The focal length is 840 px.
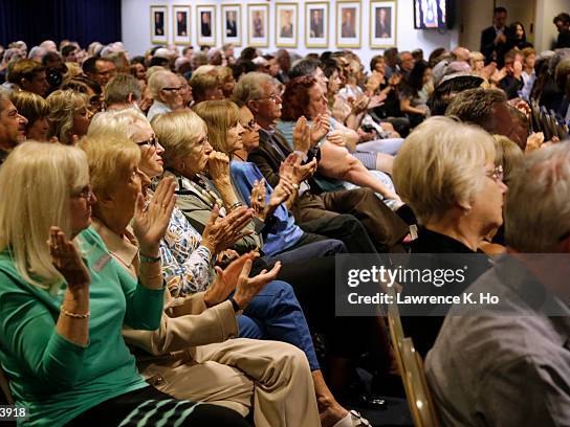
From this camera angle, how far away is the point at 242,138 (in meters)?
4.54

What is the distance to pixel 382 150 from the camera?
293 inches

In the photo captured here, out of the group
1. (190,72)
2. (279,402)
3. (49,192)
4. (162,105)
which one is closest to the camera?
(49,192)

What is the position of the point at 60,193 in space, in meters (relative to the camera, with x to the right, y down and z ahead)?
(-0.58, -0.05, 2.16)

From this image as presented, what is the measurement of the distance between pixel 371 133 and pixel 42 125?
4.18 metres

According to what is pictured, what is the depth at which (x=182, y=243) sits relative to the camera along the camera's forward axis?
3294 mm

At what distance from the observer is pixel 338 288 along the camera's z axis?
3858 mm

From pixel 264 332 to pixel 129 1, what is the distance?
19.2 meters

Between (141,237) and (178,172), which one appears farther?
(178,172)

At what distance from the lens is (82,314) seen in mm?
2033

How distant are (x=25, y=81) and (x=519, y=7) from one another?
35.4 ft

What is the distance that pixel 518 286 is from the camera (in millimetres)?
1637

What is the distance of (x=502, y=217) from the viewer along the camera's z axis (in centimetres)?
261

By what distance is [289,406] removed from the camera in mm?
2768

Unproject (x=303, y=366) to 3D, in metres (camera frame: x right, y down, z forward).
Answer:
(0.06, 0.52, 2.86)

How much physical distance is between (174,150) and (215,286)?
40.4 inches

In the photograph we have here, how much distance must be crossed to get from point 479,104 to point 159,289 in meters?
2.09

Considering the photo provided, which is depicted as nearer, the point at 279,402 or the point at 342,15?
the point at 279,402

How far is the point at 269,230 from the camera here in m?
4.19

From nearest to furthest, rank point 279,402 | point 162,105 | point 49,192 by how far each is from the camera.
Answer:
point 49,192 < point 279,402 < point 162,105

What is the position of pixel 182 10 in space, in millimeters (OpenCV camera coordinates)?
(-2357, -4677, 19402)

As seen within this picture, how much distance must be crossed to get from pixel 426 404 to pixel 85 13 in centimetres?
2099

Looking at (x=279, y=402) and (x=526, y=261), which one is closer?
(x=526, y=261)
